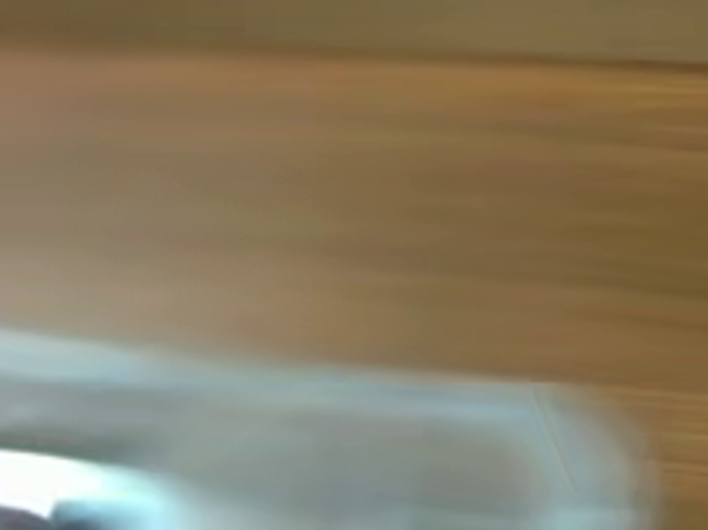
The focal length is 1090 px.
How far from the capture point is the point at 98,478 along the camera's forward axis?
441 millimetres

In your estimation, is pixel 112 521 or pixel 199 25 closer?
pixel 112 521

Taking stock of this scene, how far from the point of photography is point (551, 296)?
1.386ft

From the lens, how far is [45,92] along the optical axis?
1.700ft

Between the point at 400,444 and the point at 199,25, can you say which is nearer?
the point at 400,444

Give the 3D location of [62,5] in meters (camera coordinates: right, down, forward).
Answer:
(-0.117, -0.107, 0.481)

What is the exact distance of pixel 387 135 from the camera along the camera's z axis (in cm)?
46.7

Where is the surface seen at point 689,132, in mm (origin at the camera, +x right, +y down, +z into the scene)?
(138, -54, 434)

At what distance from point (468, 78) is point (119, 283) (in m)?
0.169

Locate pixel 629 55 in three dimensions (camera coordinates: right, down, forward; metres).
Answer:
(0.115, -0.087, 0.446)

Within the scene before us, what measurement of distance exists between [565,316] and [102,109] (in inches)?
9.00

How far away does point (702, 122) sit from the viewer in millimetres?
435

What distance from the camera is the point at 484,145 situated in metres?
0.455

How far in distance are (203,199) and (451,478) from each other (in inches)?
6.40

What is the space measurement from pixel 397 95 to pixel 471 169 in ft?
0.160

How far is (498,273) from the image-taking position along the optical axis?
432 millimetres

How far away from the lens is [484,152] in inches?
17.86

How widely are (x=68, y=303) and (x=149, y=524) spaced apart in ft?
0.338

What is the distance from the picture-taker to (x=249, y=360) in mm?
445
